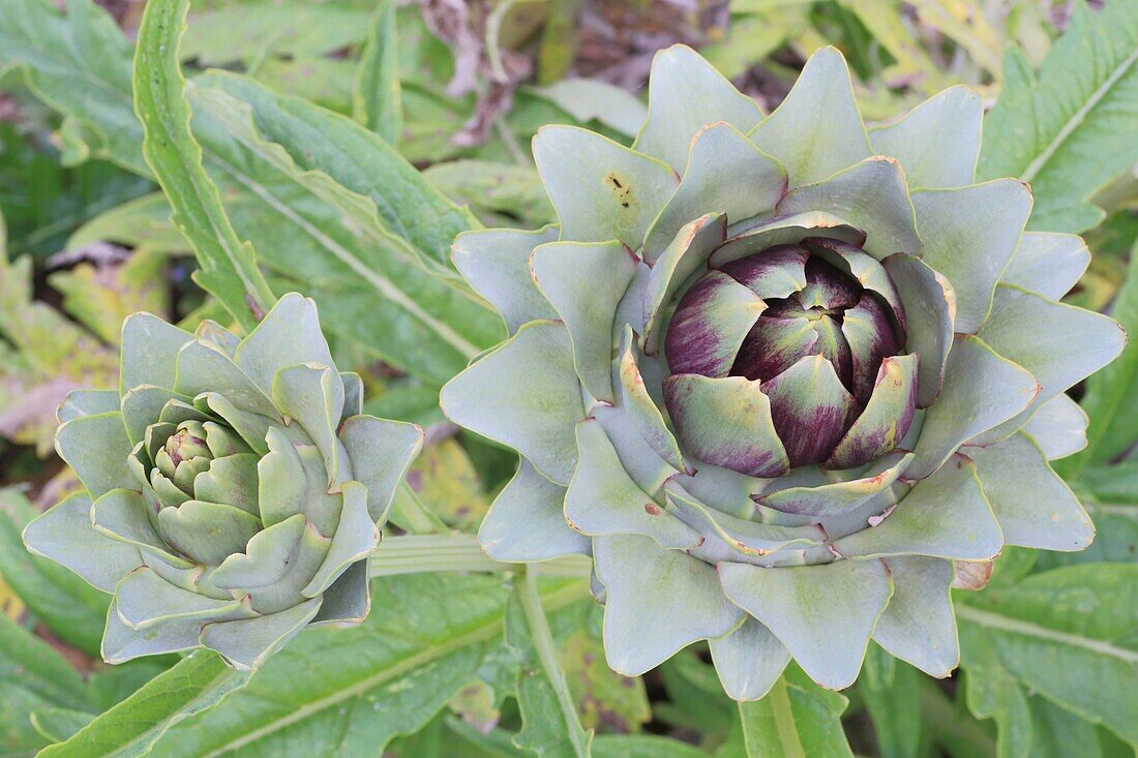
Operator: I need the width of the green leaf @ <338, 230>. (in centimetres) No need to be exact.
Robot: 4 centimeters.
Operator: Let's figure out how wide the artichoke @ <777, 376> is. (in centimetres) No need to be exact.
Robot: 11 centimeters.
